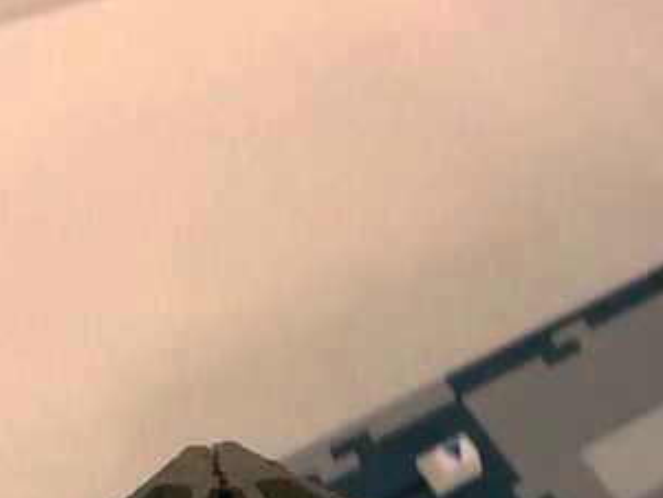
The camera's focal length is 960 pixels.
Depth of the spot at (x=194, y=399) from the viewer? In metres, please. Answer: 0.448 metres
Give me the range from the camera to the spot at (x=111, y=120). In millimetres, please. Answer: 546 millimetres
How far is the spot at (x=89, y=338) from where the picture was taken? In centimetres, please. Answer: 46.1 centimetres
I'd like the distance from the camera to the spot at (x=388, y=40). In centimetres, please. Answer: 60.4 centimetres
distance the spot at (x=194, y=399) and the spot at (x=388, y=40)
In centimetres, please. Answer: 26.9 centimetres
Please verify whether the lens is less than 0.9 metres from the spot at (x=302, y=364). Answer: yes
